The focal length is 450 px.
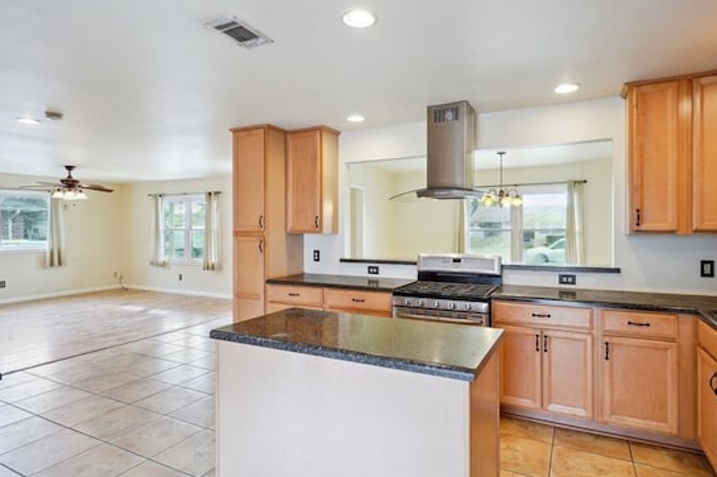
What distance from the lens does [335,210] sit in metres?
4.39

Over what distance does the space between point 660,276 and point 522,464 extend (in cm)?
169

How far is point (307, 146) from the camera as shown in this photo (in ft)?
14.0

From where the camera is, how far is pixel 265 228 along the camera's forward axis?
4102 millimetres

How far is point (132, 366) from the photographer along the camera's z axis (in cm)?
444

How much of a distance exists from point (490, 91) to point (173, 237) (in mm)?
7725

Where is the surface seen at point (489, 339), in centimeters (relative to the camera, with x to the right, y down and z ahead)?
(56, 43, 189)

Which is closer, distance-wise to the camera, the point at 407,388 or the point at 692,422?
the point at 407,388

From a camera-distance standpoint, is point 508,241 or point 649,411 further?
point 508,241

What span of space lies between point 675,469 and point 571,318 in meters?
0.97

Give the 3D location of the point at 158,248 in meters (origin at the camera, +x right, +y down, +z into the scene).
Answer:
(-4.04, 0.20, 9.14)

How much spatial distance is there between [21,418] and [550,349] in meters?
3.78

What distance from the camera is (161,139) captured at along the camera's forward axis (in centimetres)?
480

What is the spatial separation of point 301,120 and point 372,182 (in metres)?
3.42

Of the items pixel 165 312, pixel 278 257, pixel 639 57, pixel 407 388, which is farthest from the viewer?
pixel 165 312

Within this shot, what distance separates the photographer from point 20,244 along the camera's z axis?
8032mm

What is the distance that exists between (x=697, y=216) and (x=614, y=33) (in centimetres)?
137

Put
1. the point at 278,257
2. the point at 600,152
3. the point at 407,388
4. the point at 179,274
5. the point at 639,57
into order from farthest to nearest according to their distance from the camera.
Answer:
the point at 179,274
the point at 600,152
the point at 278,257
the point at 639,57
the point at 407,388

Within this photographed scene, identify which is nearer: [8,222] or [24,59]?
[24,59]

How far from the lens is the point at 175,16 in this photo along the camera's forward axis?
208 centimetres

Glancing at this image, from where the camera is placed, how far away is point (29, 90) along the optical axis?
3.12 meters

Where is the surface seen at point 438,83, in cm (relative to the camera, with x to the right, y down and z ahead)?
(54, -105, 301)

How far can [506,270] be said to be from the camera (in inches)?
145
